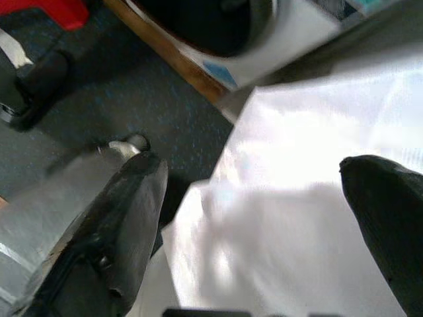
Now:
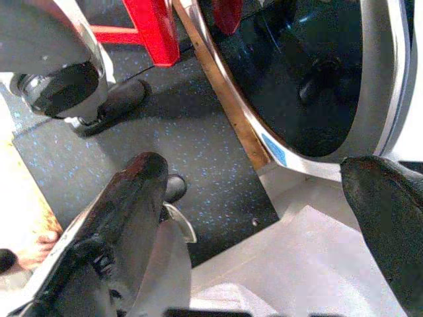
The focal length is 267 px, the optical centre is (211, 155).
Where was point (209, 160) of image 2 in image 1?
[161, 107]
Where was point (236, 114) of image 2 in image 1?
[172, 55]
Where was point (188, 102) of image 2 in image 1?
[117, 56]
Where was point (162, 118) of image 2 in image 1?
[97, 82]
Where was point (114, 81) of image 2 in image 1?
[30, 62]
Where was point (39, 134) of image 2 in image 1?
out of view
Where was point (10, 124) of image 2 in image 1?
out of view
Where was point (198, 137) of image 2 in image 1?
[141, 89]
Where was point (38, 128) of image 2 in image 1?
out of view
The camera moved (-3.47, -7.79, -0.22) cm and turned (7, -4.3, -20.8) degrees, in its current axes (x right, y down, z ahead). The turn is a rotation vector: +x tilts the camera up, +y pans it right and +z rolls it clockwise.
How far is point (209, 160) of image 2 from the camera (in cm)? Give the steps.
Match in image 1: (161, 107)
Lens distortion: small
Without the rotation = (161, 107) rotated by (-7, 4.3, 20.8) degrees = (196, 129)
Parallax in y = 129 - 160 = -31 px
Pixels from centre = 129 - 155 = -26 px
Depth = (focal length * move down - pixels from centre * move ahead) / parallax = (267 * (-7.79) - (-26) * (-0.22)) / (-31) = (-2079.93 - 5.72) / (-31) = -2085.65 / (-31) = 67.3 cm
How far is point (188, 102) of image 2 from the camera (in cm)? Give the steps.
Match in image 1: (117, 56)
Lens distortion: small
Without the rotation = (117, 56) rotated by (-7, 4.3, 20.8) degrees = (175, 71)
Parallax in y = 71 - 102 = -31 px
Pixels from centre = 71 - 155 = -84 px
Depth = (focal length * move down - pixels from centre * move ahead) / parallax = (267 * (-7.79) - (-84) * (-0.22)) / (-31) = (-2079.93 - 18.48) / (-31) = -2098.41 / (-31) = 67.7 cm
